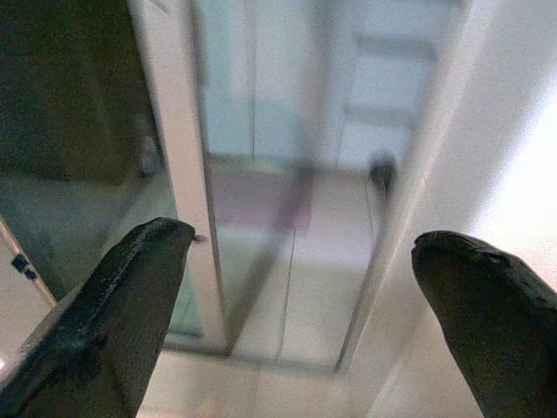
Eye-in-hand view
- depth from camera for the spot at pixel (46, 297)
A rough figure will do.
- 75 centimetres
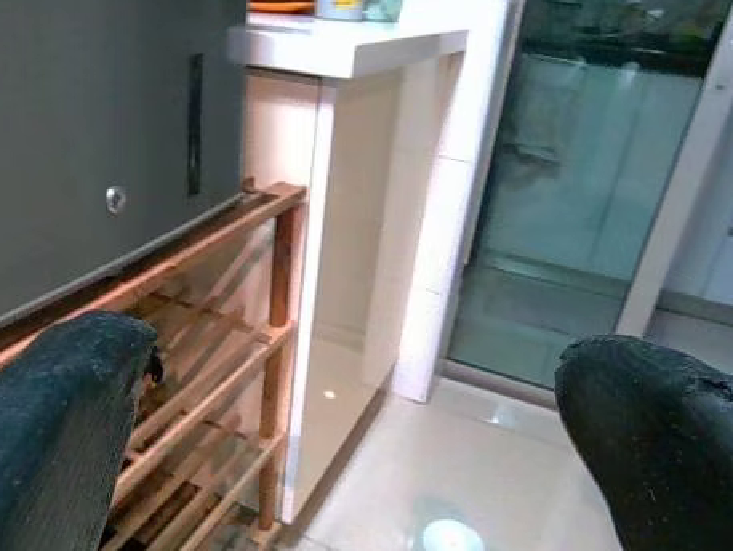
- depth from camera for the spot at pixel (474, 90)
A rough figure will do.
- 116 centimetres
